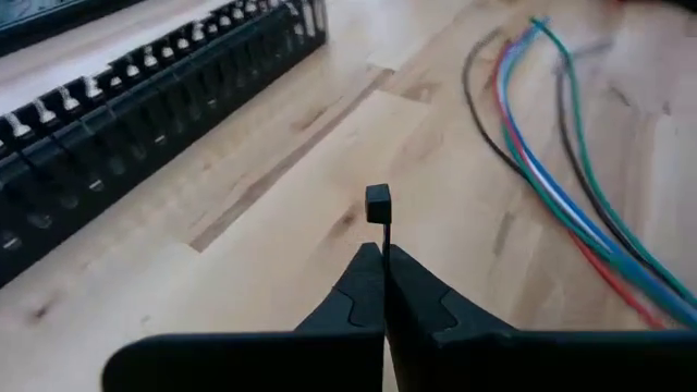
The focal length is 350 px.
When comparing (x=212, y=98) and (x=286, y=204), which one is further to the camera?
(x=212, y=98)

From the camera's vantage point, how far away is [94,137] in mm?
179

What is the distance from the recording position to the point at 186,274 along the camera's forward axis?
16.7 centimetres

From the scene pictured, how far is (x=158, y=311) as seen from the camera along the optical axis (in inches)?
6.14

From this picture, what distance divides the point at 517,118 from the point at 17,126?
29.1 centimetres

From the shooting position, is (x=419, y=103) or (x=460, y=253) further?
(x=419, y=103)

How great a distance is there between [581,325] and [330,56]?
26.0 cm

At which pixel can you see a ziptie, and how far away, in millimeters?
(378,205), 96 millimeters

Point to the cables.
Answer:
(558,193)

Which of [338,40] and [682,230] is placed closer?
[682,230]

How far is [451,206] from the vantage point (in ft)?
0.602

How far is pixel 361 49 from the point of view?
11.99 inches

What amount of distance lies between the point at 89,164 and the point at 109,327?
8.5cm

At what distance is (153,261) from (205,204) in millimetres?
40

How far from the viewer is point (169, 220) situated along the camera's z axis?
0.190 meters

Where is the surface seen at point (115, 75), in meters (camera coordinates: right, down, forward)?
(-0.147, -0.078, 0.219)

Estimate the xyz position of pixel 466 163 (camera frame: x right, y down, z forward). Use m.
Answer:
(0.067, -0.021, 0.204)

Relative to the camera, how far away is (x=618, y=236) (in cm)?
16.5

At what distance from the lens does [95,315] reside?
15.7 cm
